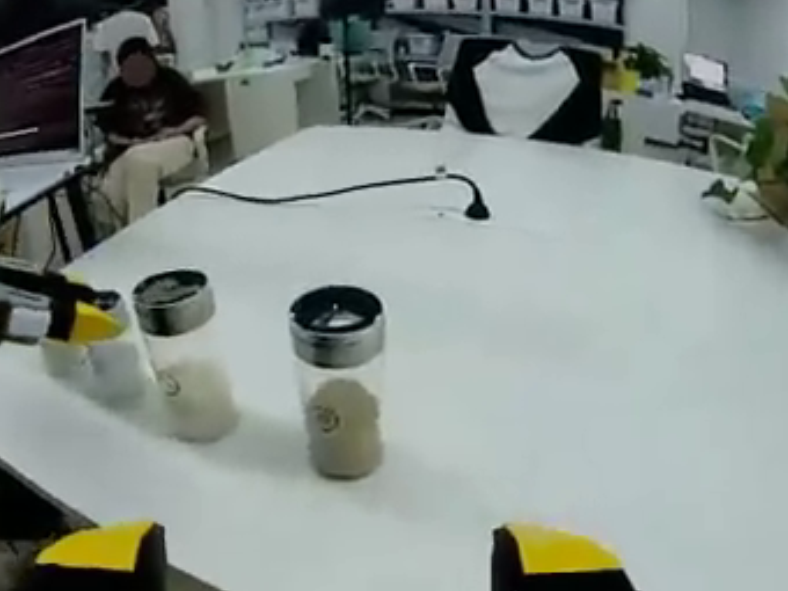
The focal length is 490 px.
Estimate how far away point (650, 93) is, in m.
2.375
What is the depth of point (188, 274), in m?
0.326
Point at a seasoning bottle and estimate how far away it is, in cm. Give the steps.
Pixel: (337, 318)
Edge pixels: (300, 382), (381, 382)
Size in the image = 381 - 300 = 81 px
Real size ~ 4.7 cm
Depth = focal length * real size / size in the image = 490 * 4.7 / 81 = 28.4 cm
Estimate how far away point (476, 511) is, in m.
0.285
